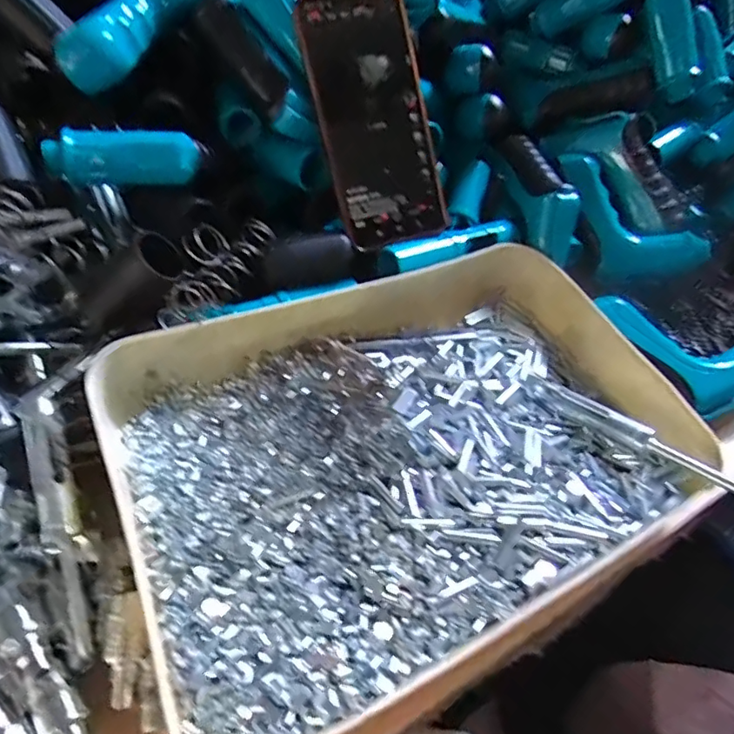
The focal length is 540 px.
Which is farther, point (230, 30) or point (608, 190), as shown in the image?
point (608, 190)

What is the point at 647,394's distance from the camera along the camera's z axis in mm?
354

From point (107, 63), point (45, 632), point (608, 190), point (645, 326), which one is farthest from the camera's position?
point (608, 190)

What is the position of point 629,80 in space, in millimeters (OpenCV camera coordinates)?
(218, -238, 451)

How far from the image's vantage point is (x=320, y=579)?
26.8 centimetres

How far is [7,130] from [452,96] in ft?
1.05

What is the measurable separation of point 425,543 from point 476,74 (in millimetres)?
365

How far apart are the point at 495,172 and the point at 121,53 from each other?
11.27 inches

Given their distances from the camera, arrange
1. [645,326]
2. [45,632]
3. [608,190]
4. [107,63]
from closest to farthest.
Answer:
[45,632] < [107,63] < [645,326] < [608,190]

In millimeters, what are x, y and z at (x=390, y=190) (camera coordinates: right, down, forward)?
(17, -123, 378)

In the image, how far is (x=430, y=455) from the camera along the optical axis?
0.30 meters

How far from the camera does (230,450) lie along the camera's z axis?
1.046ft

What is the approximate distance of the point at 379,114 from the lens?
36.8cm

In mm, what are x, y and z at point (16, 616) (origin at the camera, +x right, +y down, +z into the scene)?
(-171, 122, 264)

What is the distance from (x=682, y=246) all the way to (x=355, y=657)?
384 millimetres

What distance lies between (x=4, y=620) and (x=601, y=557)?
30.0 cm

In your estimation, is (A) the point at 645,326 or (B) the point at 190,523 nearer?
(B) the point at 190,523

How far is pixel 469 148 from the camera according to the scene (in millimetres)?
458

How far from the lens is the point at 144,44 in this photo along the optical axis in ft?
1.19

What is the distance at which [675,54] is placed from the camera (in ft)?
1.41

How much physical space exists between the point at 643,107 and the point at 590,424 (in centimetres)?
29.6

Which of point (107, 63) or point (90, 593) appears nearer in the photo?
point (90, 593)

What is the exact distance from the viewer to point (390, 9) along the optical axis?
35.8 cm
